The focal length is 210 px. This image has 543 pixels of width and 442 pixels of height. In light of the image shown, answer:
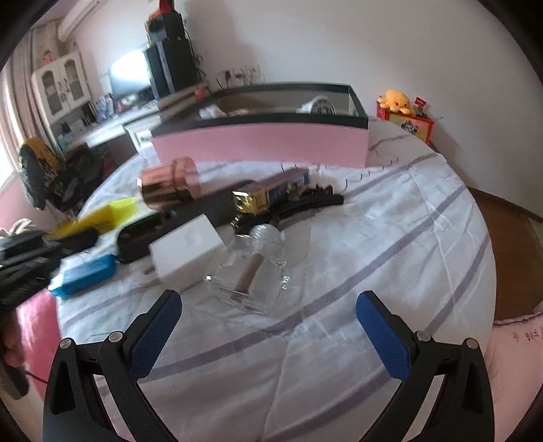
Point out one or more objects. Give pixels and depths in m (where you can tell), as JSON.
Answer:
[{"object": "black hair clip", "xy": [305, 204], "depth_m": 0.164}, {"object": "clear glass bottle", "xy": [258, 269]}, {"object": "yellow plush toy", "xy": [395, 100], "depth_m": 0.780}]

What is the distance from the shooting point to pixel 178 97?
90.1 centimetres

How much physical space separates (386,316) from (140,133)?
128.1cm

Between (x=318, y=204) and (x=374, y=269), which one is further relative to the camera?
(x=318, y=204)

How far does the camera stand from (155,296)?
0.13 meters

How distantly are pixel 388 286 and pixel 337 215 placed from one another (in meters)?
0.07

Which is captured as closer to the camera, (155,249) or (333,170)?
(155,249)

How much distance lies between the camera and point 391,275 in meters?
0.12

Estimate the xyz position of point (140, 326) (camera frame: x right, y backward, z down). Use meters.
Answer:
(-0.052, -0.069, 0.038)

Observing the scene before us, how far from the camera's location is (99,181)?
1323 millimetres

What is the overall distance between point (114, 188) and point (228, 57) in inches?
49.86

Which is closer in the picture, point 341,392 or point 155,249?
point 341,392

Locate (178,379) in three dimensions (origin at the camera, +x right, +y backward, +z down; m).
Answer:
(-0.050, -0.088, 0.082)

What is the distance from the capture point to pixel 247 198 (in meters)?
0.14

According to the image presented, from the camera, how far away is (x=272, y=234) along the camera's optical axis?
14.1cm

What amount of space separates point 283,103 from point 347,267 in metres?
0.38

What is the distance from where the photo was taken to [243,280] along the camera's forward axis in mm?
121

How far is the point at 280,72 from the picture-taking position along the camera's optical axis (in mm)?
999
